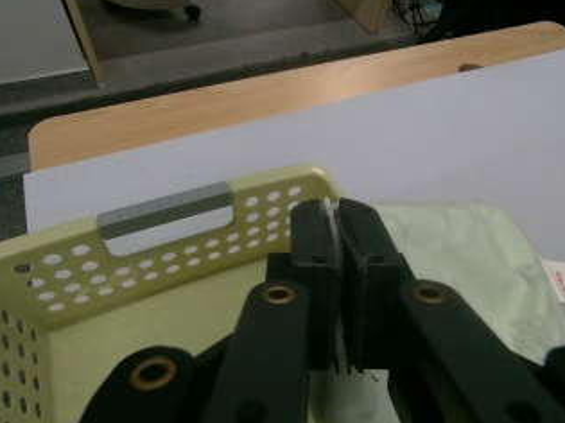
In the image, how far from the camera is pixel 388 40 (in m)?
1.638

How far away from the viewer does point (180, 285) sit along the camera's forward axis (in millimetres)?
288

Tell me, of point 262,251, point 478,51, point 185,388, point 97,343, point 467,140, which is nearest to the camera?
point 185,388

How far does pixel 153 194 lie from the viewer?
33.8cm

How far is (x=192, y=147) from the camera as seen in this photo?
374mm

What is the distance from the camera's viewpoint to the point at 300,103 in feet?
1.501

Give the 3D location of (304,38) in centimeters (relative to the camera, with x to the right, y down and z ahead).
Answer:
(9.0, -71.4, 159.8)

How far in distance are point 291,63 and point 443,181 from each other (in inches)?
48.89

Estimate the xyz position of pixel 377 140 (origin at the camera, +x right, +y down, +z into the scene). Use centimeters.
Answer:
(9.8, -7.3, 39.9)

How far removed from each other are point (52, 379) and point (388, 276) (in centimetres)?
25.0

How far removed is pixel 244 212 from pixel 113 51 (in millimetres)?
1462

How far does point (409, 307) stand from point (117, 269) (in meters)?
0.224

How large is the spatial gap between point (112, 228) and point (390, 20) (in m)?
1.837

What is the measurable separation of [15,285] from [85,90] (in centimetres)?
127.4

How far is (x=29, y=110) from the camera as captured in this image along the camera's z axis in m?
1.227

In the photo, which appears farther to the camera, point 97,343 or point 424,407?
point 97,343

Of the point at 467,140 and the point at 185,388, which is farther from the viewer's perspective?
the point at 467,140

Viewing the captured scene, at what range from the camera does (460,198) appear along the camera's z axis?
361 millimetres

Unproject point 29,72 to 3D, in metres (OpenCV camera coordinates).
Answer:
(-0.774, -0.426, 1.200)

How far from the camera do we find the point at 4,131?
1204 mm

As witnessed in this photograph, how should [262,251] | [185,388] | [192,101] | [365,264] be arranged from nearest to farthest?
[185,388]
[365,264]
[262,251]
[192,101]

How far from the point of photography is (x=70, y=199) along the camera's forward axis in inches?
12.94

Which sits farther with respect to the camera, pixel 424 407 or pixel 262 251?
pixel 262 251
